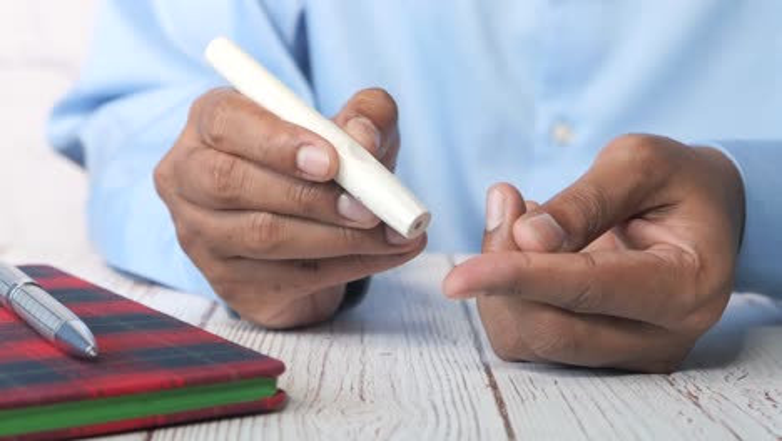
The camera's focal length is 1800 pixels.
- I need the actual distance from point (547, 289) to the white pen device @ (345, 146), not the on-screen one. Use cm.
- ~8.6 cm
- What distance is there between point (572, 211) and point (289, 174), in cm?
- ~10.2 cm
- What's the camera's distance to the white pen device, in cm?
- ~62.6 cm
- Tell me the distance from the viewpoint to point (289, 174). Use cm.
- ~64.6 cm
